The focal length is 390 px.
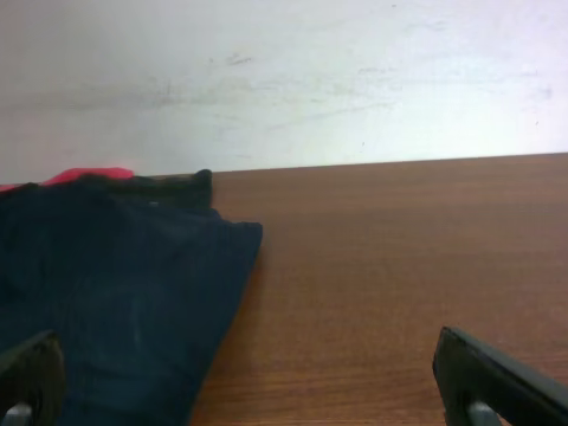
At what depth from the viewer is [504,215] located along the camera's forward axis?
488 millimetres

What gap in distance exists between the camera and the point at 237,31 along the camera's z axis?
53.0cm

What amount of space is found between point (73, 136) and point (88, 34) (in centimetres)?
15.8

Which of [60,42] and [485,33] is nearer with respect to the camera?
[60,42]

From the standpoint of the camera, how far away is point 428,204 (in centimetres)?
51.9

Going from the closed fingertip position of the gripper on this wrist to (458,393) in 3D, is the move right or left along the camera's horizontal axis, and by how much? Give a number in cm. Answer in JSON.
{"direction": "right", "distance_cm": 4.8}

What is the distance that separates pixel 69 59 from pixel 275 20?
11.86 inches

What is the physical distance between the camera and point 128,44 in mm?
526

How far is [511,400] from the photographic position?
0.237 feet

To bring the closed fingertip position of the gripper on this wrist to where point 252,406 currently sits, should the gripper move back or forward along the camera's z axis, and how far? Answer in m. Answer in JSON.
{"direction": "forward", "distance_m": 0.175}

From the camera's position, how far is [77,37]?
51.7 centimetres

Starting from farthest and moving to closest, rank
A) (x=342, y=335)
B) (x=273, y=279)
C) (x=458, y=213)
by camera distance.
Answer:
(x=458, y=213)
(x=273, y=279)
(x=342, y=335)

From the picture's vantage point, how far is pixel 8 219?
37.2cm

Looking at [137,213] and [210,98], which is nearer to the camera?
[137,213]

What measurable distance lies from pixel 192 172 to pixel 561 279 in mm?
499

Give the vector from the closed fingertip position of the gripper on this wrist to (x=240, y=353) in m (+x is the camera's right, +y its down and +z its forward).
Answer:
(-0.027, 0.080, 0.216)

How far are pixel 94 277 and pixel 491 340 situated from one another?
33.4 centimetres

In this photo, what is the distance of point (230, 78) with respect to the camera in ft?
1.84

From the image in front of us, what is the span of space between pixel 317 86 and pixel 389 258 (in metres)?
0.29

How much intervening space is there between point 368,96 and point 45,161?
1.732 feet

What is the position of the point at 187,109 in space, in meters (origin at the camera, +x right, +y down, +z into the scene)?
(-0.148, -0.158, 0.577)

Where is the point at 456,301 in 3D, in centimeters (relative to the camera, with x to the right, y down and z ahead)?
(15.5, 8.0, 36.1)

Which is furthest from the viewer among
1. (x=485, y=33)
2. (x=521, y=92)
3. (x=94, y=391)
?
(x=521, y=92)

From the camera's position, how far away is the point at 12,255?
334mm

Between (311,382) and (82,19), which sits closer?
(311,382)

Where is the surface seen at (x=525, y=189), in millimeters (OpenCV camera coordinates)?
(325, -31, 544)

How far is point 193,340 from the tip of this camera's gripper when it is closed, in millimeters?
205
